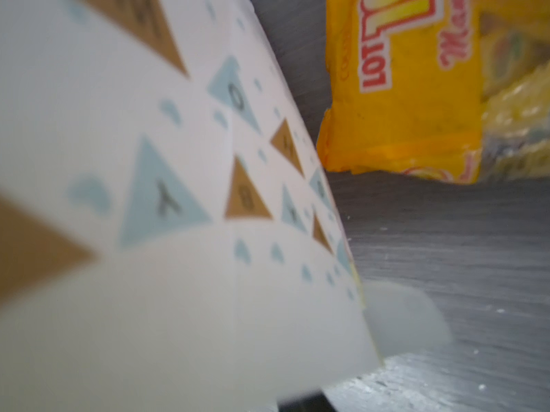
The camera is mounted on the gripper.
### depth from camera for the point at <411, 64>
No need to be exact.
11 centimeters

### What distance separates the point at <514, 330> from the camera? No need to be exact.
14 centimeters

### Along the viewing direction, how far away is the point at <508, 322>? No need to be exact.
14 centimeters

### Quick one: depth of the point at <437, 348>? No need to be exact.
15 centimeters

